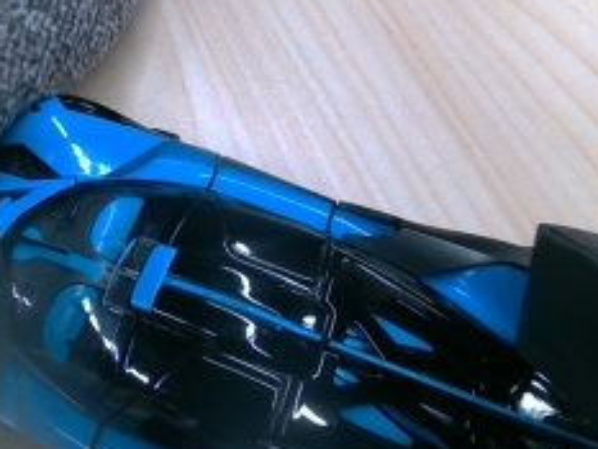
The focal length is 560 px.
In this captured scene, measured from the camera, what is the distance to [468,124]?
0.153 metres

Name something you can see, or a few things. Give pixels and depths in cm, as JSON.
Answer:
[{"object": "blue toy car", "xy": [234, 334], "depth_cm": 8.6}]

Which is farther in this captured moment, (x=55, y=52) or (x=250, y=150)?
(x=250, y=150)

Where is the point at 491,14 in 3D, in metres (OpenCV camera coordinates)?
(0.054, -0.061, 0.170)

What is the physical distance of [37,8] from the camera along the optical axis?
0.117 m

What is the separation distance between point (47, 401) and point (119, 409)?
0.044ft

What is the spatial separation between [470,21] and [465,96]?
0.027 m

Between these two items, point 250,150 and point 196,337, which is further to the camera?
point 250,150

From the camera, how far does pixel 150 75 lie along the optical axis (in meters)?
0.146

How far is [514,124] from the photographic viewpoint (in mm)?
155

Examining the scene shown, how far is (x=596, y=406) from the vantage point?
3.06 inches

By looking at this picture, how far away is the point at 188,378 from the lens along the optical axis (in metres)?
0.084

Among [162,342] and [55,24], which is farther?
[55,24]

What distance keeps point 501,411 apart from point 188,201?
0.062 m

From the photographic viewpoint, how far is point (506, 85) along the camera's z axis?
0.160m

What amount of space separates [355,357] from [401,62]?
0.098 meters

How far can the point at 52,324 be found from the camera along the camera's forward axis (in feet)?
0.301

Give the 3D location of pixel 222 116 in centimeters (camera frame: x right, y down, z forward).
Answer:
(-2.0, -2.8, 14.4)
